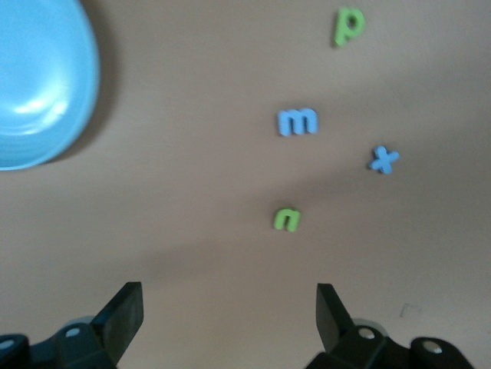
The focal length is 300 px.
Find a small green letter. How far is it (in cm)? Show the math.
Pixel: (350, 26)
Endpoints: (336, 25), (363, 30)
Span in pixels = √((363 - 336)² + (30 - 25)²) = 27 px
Physical span ≈ 2.7 cm
Depth = focal length × physical span / span in pixels = 300 × 2.7 / 27 = 30.0 cm
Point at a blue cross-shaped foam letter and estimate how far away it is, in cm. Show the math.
Pixel: (382, 163)
Endpoints: (380, 170), (387, 151)
Span in pixels = √((387 - 380)² + (170 - 151)²) = 20 px
Physical span ≈ 2.0 cm
Depth = focal length × physical span / span in pixels = 300 × 2.0 / 20 = 30.0 cm
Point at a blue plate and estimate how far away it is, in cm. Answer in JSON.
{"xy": [48, 48], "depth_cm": 27.3}
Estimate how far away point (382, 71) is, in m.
0.29
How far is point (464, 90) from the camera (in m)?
0.30
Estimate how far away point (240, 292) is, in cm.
34.7
